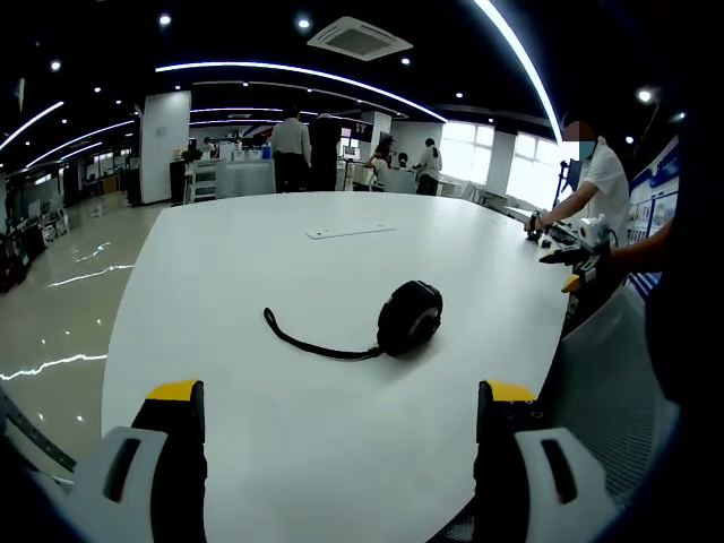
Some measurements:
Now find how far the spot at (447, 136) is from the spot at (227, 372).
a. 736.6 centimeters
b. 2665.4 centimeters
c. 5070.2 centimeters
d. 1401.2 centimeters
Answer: a
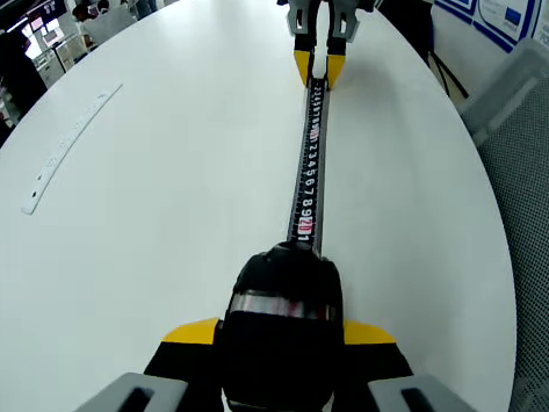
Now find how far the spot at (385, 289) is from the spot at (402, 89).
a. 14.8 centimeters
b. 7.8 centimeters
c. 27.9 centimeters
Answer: c
